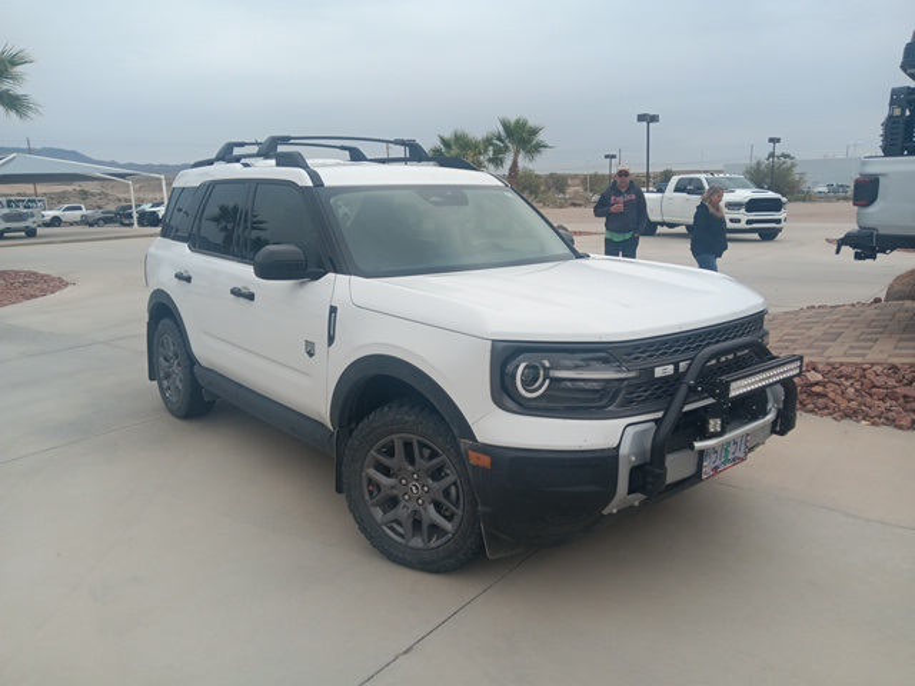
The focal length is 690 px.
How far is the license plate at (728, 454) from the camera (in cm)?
257.1
